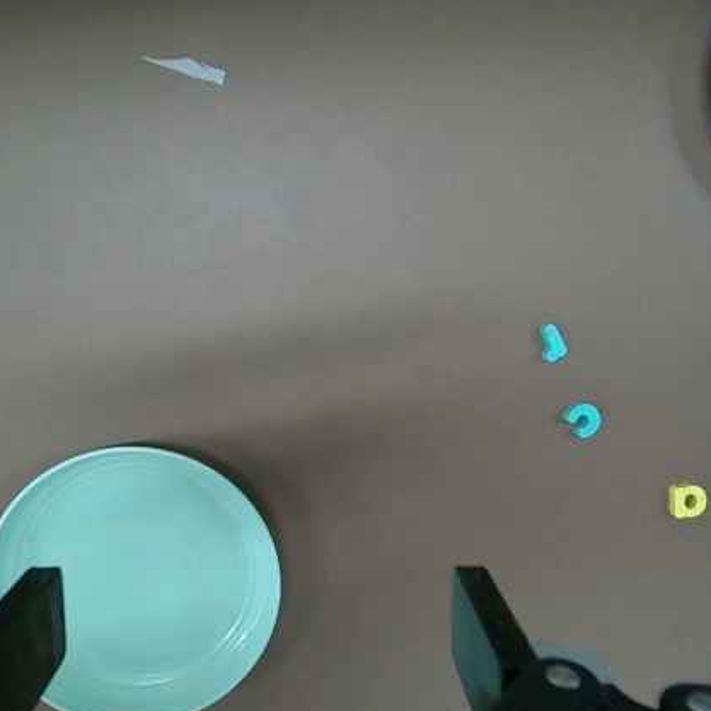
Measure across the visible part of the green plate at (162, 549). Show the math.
True size: about 19.6 cm
Edge pixels: (57, 466), (214, 700)
Size in pixels = sqrt((214 - 57)^2 + (700 - 466)^2) = 282 px
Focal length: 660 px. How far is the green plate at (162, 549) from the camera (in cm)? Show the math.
Depth = focal length * true size / size in pixels = 660 * 19.6 / 282 = 45.9 cm
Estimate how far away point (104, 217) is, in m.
0.44
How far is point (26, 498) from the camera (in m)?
0.44
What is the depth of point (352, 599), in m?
0.48
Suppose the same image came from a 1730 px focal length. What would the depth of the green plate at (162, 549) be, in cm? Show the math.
Depth = focal length * true size / size in pixels = 1730 * 19.6 / 282 = 120.2 cm
